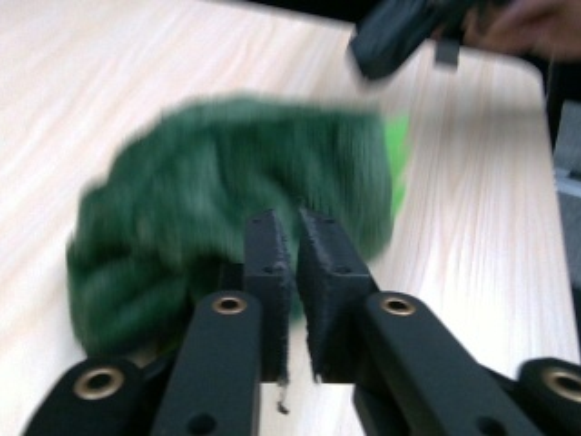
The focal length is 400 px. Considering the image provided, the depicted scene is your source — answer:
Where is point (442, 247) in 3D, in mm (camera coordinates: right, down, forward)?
(89, 18, 242)

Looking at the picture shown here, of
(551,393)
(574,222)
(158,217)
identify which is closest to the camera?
(551,393)

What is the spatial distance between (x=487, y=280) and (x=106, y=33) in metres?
0.385

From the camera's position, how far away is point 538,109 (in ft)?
1.141

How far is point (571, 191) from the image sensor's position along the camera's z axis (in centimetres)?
122.7

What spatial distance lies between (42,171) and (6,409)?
0.150 meters

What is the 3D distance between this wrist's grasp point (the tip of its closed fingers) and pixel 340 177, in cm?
4.7

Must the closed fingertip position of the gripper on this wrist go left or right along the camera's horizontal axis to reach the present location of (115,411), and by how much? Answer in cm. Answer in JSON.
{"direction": "left", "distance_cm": 2.2}

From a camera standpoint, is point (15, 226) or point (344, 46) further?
point (344, 46)

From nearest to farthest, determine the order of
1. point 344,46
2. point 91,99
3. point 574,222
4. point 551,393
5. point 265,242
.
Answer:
point 551,393 → point 265,242 → point 91,99 → point 344,46 → point 574,222

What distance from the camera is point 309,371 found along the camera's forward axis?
186 mm

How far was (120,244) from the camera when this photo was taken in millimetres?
154

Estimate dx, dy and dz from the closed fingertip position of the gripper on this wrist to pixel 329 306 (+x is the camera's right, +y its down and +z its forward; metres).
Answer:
(0.008, 0.009, -0.037)

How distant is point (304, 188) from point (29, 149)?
8.70 inches

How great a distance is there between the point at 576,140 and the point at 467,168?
1.357 m

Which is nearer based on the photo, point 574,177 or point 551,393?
point 551,393

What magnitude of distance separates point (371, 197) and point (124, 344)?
0.114 metres

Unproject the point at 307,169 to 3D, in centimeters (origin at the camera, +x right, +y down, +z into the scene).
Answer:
(0.6, -1.8, 14.7)

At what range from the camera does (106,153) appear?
26.3 cm

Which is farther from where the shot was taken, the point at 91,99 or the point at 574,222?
the point at 574,222

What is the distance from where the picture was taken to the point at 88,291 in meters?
0.157

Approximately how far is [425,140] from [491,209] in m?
0.072

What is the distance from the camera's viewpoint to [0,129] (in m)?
0.268

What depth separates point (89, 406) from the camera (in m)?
0.050

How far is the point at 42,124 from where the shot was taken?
27.6 cm

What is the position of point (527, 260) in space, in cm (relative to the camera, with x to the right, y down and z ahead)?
(13.8, 2.5, 24.4)

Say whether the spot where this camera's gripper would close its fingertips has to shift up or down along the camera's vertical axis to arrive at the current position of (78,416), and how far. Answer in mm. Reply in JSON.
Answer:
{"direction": "down", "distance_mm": 18}
